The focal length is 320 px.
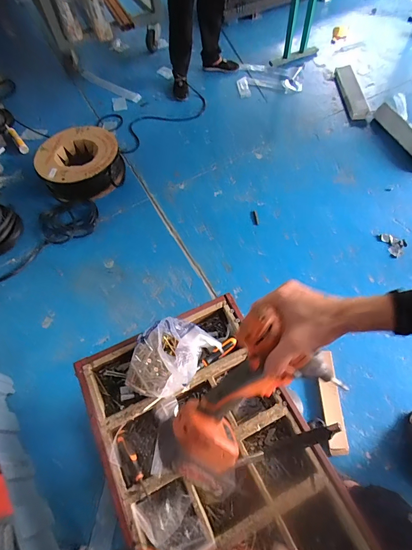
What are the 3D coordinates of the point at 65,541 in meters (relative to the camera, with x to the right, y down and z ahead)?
(-0.450, 0.852, 1.020)

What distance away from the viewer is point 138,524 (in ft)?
1.649

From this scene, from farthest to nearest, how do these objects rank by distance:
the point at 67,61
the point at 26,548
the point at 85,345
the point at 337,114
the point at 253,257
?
the point at 67,61 → the point at 337,114 → the point at 253,257 → the point at 85,345 → the point at 26,548

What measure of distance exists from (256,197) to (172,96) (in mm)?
1008

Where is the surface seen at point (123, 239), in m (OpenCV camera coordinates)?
(-0.413, -0.179, 1.601)

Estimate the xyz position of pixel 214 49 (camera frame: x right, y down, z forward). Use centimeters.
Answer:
(6.1, -157.4, 223.5)

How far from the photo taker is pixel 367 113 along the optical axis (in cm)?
188.3

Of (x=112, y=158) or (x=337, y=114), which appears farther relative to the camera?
(x=337, y=114)

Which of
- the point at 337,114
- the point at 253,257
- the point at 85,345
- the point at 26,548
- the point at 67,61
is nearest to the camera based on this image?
the point at 26,548

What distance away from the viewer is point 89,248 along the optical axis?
1580 millimetres

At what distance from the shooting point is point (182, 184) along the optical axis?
1.780 m

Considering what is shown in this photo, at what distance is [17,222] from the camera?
65.37 inches

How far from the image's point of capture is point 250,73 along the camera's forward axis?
2.142 metres

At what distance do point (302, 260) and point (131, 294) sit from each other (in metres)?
0.826

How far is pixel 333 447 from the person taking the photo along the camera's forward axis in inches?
45.13

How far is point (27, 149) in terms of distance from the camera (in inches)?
75.19

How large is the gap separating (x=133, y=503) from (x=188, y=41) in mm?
2559

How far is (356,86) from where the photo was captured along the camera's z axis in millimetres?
1983

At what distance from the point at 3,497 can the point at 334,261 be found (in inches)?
56.85

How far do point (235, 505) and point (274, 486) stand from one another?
0.076 m

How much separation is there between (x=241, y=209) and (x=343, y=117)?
0.880 metres

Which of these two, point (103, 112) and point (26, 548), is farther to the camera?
point (103, 112)

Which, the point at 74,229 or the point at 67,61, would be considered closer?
the point at 74,229
